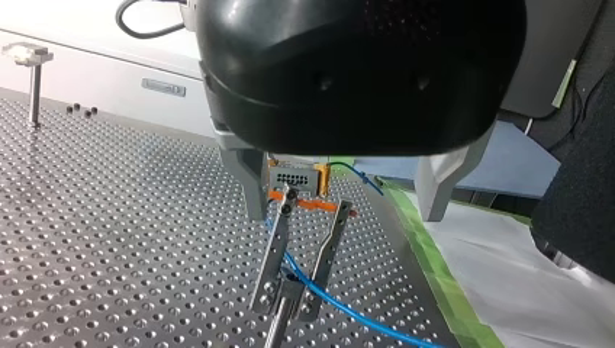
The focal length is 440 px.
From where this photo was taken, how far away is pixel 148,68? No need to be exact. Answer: Its depth is about 120 centimeters.
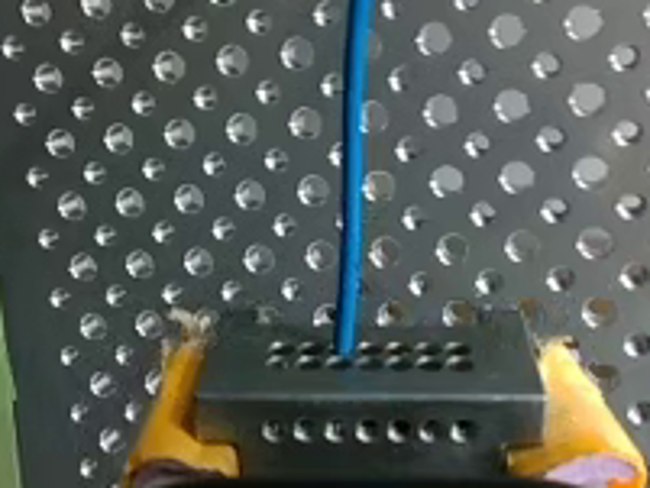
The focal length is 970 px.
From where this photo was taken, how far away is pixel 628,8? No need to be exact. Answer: Its depth is about 25 centimeters.
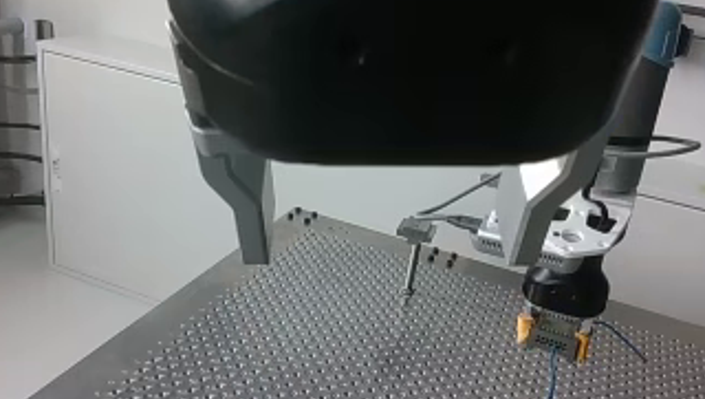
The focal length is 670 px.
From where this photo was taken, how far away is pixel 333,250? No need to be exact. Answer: Its depth is about 101 centimeters.
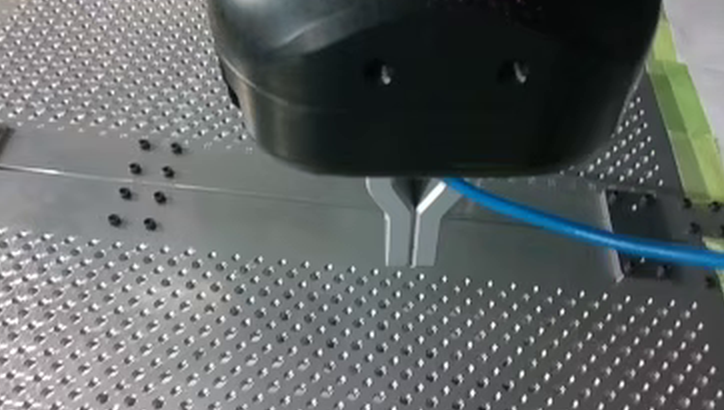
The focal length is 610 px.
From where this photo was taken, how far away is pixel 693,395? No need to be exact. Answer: Its depth is about 48 centimeters.
